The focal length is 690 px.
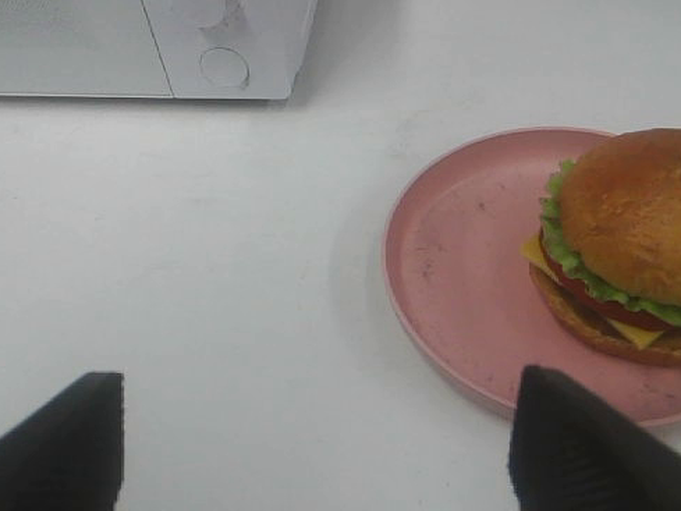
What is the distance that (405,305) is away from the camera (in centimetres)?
41.1

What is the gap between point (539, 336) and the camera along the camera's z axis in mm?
392

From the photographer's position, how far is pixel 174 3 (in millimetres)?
447

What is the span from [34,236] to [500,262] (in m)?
0.312

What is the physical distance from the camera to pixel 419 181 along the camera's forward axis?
1.456 feet

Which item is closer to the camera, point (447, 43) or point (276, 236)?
point (276, 236)

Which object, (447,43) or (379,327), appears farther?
(447,43)

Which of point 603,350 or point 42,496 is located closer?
point 42,496

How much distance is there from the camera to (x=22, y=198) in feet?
1.636

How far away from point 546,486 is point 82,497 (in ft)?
0.225

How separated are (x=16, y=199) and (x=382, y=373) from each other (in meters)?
0.300

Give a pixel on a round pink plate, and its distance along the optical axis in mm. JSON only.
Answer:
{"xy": [464, 274], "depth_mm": 424}

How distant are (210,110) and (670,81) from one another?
1.145 feet

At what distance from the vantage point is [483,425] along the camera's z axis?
0.365m

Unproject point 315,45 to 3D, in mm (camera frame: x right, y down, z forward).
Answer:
(-21, -180, 590)

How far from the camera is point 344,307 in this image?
0.419 metres

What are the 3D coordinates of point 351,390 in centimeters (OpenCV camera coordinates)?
(0.6, 7.4, 38.3)

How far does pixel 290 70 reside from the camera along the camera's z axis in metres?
0.510

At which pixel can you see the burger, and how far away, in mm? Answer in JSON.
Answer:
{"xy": [652, 245], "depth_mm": 321}
